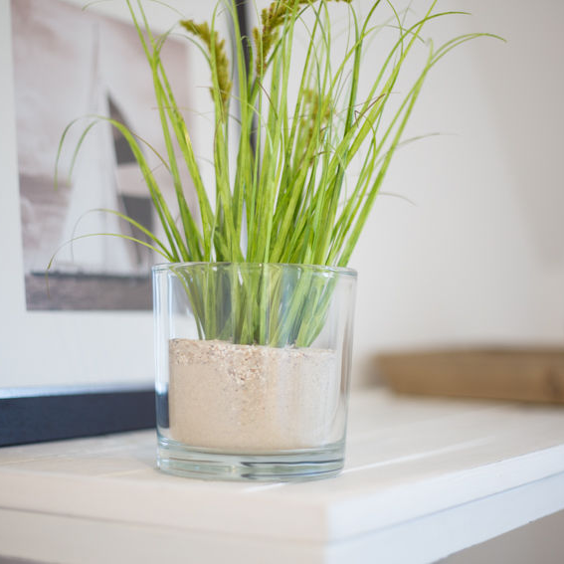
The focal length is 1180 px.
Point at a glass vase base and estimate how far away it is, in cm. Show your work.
Location: (251, 463)
Edge pixels: (157, 461), (342, 465)
Span in pixels = √((342 − 157)² + (465 − 461)²) = 185 px
Physical span ≈ 10.6 cm
Depth = focal length × physical span / span in pixels = 1180 × 10.6 / 185 = 67.6 cm
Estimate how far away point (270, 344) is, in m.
0.67
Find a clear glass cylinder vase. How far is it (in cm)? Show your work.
Location: (252, 368)
Edge pixels: (250, 477), (254, 265)
Span in pixels = √((254 − 250)² + (477 − 265)²) = 212 px
Physical span ≈ 12.3 cm
Depth = focal length × physical span / span in pixels = 1180 × 12.3 / 212 = 68.5 cm
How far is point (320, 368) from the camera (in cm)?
68.8
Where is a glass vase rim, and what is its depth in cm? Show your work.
Location: (256, 265)
Edge pixels: (154, 265), (355, 271)
Span in pixels = √((355 − 154)² + (271 − 265)²) = 201 px
Physical span ≈ 12.1 cm
Depth = focal length × physical span / span in pixels = 1180 × 12.1 / 201 = 71.0 cm
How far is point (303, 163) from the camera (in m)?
0.70
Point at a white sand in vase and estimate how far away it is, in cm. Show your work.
Location: (253, 395)
Edge pixels: (169, 389), (338, 403)
Span in pixels = √((338 − 169)² + (403 − 389)²) = 170 px
Physical span ≈ 9.7 cm
Depth = focal length × physical span / span in pixels = 1180 × 9.7 / 170 = 67.3 cm
